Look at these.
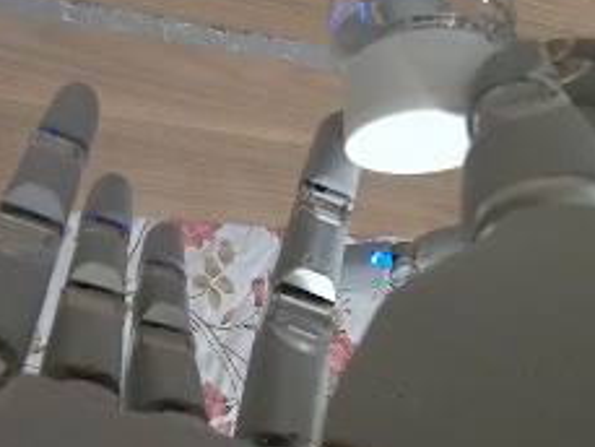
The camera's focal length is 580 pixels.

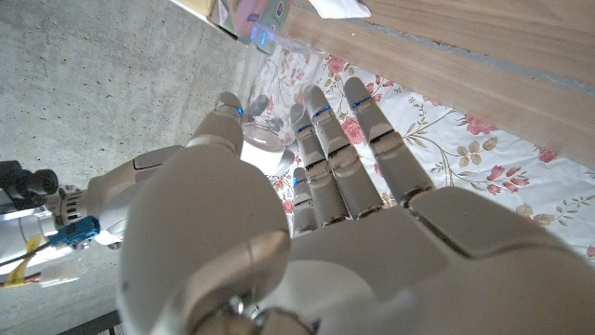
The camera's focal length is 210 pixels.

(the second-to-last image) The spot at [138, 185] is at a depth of 51.4 cm.
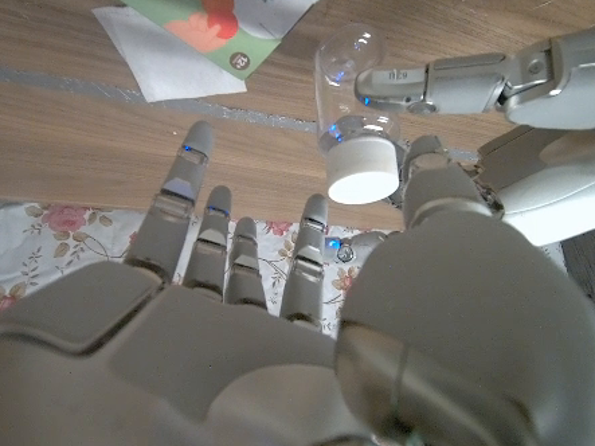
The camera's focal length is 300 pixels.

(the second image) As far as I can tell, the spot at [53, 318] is 91.7 cm from the camera.
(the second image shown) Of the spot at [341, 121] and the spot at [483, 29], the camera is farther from the spot at [341, 121].
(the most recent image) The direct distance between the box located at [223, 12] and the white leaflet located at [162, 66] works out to 15.7 cm.
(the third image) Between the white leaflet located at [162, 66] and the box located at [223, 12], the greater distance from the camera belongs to the white leaflet.
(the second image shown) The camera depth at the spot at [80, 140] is 64.8 cm.
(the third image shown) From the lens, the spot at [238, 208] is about 54.3 cm away.
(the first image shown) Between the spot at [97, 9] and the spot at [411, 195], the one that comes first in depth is the spot at [97, 9].
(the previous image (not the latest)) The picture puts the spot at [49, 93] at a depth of 55.4 cm.
